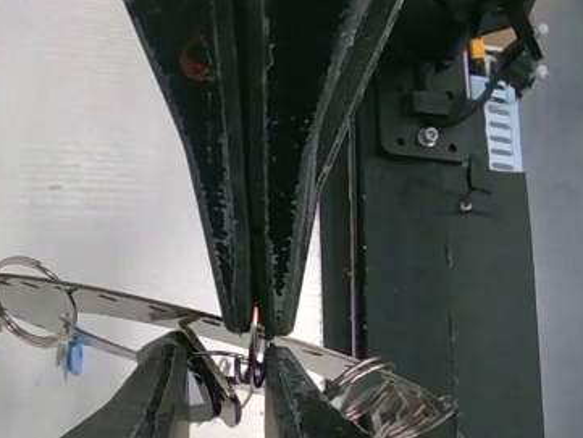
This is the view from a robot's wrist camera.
i need the depth for pixel (454, 29) 48.4 cm
Is the camera more than 95 cm away from pixel (4, 257)? no
is pixel (244, 270) closer than 5 cm to the camera no
